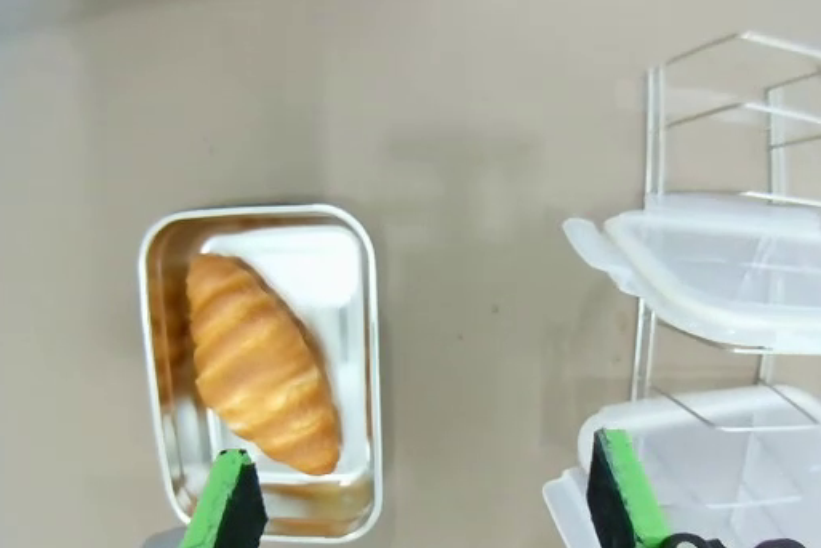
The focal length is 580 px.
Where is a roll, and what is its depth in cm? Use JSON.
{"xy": [263, 361], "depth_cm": 30.6}
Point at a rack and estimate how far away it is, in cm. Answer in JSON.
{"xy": [736, 100], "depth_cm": 30.7}
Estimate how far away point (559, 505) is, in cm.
24.9
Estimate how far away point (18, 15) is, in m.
0.31
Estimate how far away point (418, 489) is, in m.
0.36
